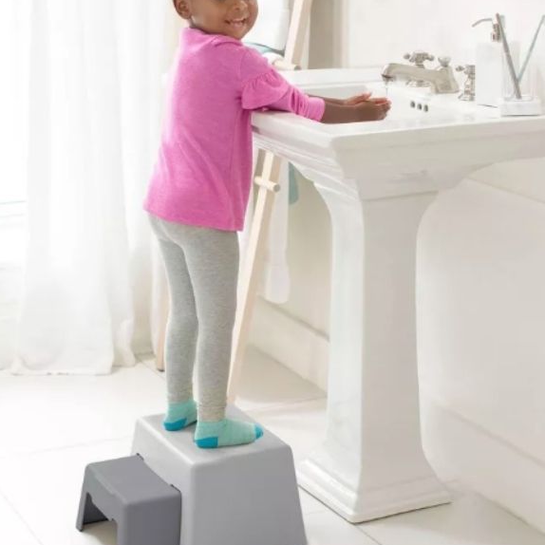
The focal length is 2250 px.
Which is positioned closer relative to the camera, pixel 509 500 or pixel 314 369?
pixel 509 500

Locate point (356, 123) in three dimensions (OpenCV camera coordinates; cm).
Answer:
(16, -29, 437)

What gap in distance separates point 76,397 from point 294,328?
0.69 metres

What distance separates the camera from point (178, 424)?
4745 mm

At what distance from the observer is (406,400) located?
16.1 feet

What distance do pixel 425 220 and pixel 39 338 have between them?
151 centimetres

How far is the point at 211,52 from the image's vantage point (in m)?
4.36

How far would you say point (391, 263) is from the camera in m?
4.76

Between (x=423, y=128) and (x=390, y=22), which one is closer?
(x=423, y=128)

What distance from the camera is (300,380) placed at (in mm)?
6262

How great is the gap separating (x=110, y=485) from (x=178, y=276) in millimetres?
476

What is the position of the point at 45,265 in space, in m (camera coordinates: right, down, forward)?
(-0.63, -0.02, 6.22)

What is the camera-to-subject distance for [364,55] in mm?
5474

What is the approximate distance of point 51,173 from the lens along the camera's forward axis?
615cm

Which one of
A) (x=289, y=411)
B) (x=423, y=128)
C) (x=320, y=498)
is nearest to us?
(x=423, y=128)

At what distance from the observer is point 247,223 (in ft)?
19.6

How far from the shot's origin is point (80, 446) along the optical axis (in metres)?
5.48

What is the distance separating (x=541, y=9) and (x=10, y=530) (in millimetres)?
1549

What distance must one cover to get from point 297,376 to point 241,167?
6.21 ft

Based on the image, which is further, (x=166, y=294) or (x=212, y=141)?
(x=166, y=294)

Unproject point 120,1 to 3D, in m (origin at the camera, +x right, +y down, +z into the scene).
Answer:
(-0.41, -0.74, 6.12)

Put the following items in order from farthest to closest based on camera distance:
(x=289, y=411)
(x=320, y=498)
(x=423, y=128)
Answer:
(x=289, y=411), (x=320, y=498), (x=423, y=128)

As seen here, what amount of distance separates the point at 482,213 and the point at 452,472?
0.67 meters
